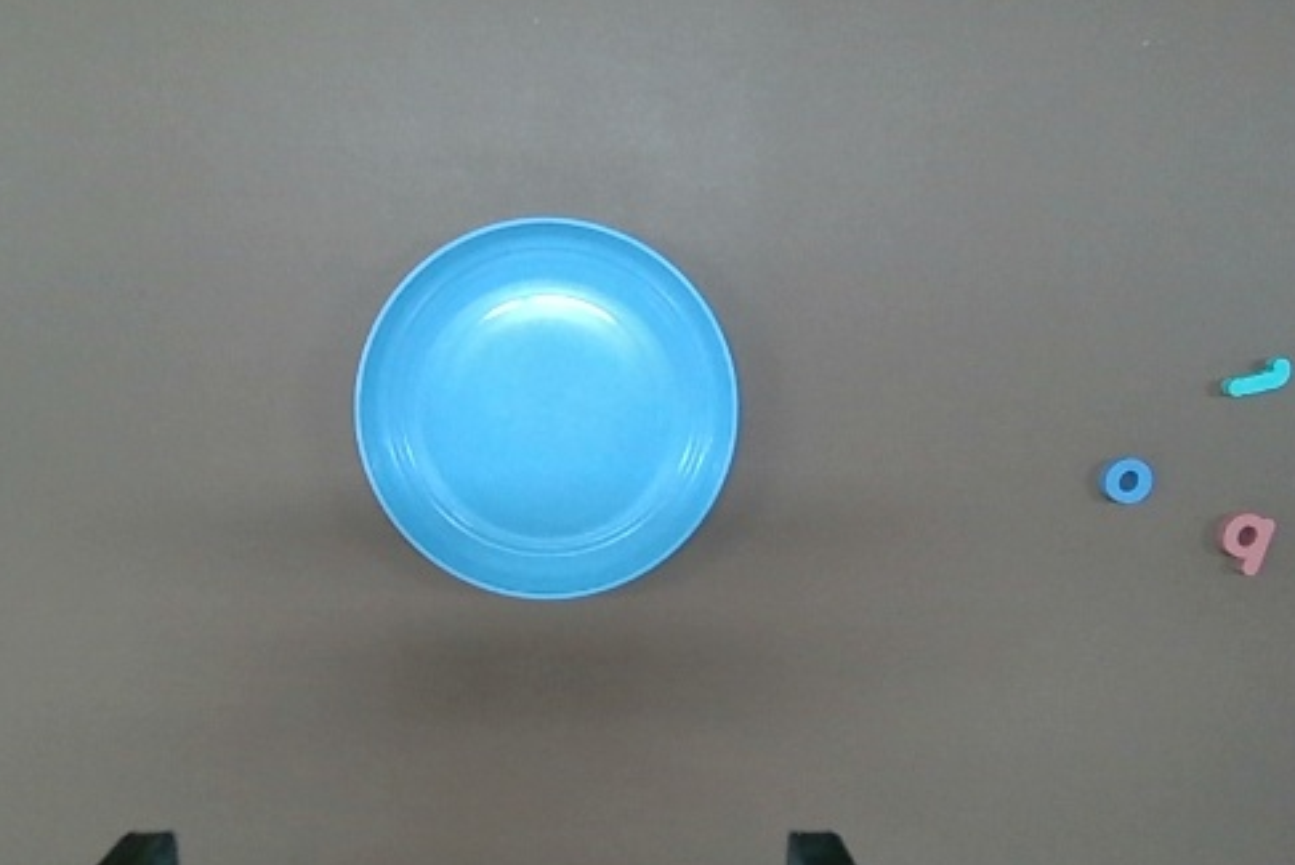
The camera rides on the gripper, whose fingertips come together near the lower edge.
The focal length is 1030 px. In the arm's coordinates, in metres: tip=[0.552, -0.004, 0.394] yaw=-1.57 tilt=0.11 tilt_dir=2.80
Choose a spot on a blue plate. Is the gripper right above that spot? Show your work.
Blue plate: at (546, 411)
Spot straight below the gripper: (558, 441)
Gap right in the picture ≈ -0.006 m
Gap up in the picture ≈ 0.017 m
Picture right, in the arm's axes = (cos(yaw), sin(yaw)) = (cos(-1.57), sin(-1.57)) = (0.001, -1.000)
Picture up, in the arm's axes = (-sin(yaw), cos(yaw)) = (1.000, 0.001)
Move = gap right · picture right + gap up · picture up = -0.006 · (0.001, -1.000) + 0.017 · (1.000, 0.001) = (0.017, 0.006) m
Goal = tip + move = (0.552, -0.004) + (0.017, 0.006) = (0.569, 0.002) m
Distance to move = √(0.017² + 0.006²) = 0.018 m
Lined up (within 0.02 m)? 0.018 < 0.02, so yes
